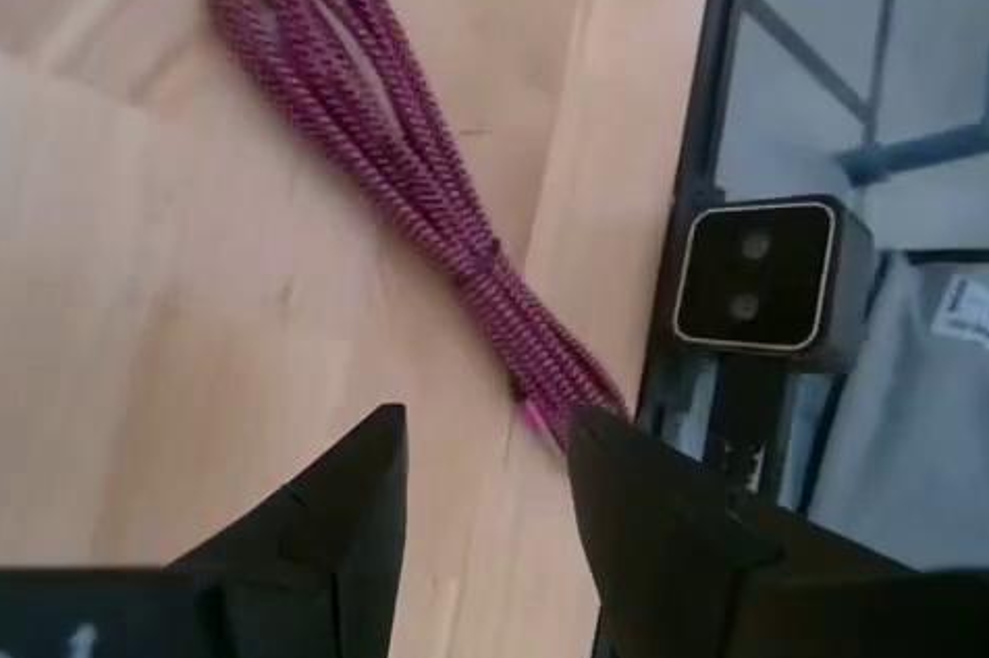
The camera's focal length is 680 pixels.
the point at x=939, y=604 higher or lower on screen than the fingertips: Lower.
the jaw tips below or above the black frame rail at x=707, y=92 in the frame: Below.
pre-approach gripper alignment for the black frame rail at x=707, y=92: 3.4 inches right, 2.0 inches up.
